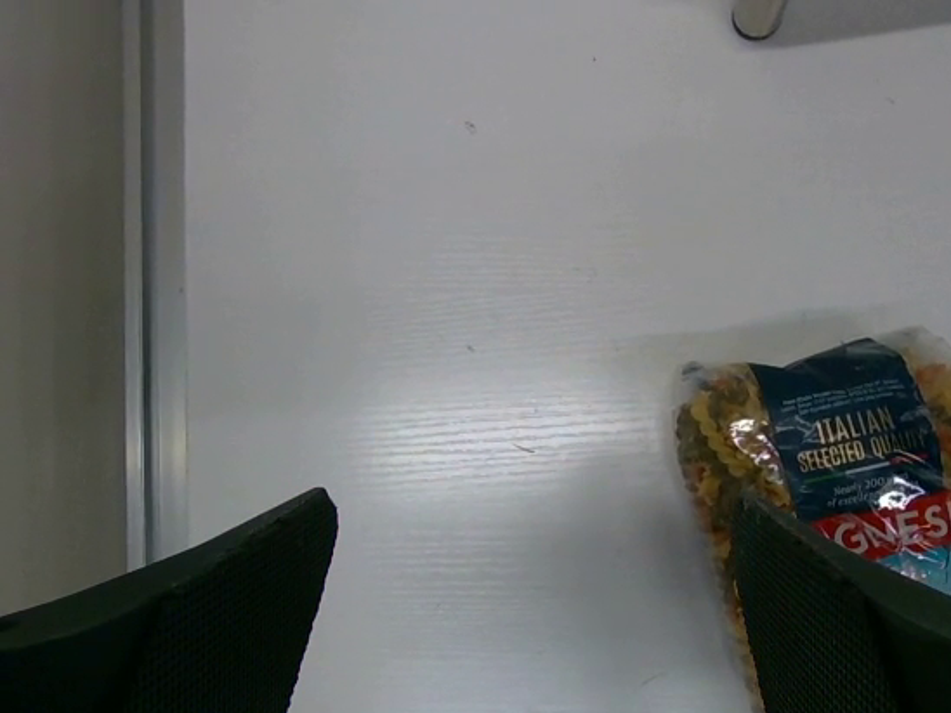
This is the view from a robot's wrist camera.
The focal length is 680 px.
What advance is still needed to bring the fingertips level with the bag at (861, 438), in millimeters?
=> 84 millimeters.
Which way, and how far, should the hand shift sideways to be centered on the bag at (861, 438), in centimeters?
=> 12.6 centimeters to the right.
